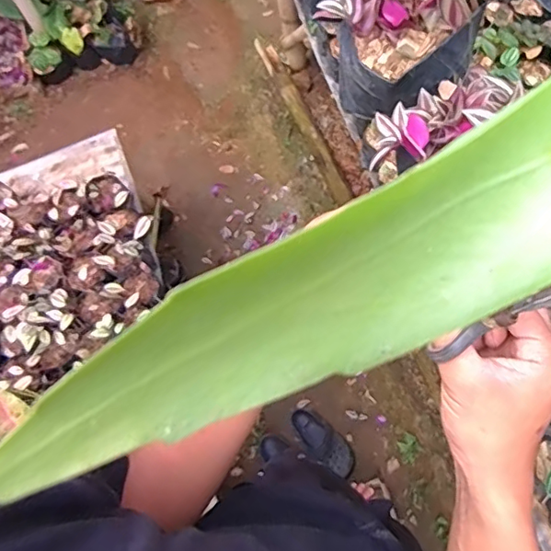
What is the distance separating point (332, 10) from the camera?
1.777 feet

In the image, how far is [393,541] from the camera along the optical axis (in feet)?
1.576

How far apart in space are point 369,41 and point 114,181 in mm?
1252

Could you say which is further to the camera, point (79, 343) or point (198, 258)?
point (198, 258)

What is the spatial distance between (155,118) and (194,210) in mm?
538

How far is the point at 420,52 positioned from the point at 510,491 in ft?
1.402

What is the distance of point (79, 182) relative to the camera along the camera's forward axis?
168.8 centimetres

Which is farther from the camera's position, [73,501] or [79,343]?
[79,343]

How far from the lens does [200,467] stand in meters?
0.447

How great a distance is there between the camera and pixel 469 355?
31.7cm

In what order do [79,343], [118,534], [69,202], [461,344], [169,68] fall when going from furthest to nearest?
[169,68] > [69,202] > [79,343] > [461,344] > [118,534]

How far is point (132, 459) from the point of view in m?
0.442

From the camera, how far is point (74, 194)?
1.676 m

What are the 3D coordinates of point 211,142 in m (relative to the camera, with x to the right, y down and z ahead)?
(-0.276, -0.606, 2.450)

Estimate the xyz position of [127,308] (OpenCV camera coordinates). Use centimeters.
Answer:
(-36.8, 7.6, 148.4)

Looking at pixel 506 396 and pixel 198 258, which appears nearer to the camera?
pixel 506 396

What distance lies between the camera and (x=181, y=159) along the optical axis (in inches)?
97.33

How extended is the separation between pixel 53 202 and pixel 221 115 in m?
0.987

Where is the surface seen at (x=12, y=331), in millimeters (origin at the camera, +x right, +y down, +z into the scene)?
(-656, 132, 1530)

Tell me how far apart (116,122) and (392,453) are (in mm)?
1903

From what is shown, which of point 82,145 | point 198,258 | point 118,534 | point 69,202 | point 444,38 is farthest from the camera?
point 198,258

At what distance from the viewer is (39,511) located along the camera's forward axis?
0.258m

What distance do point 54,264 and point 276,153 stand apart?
99.9 cm
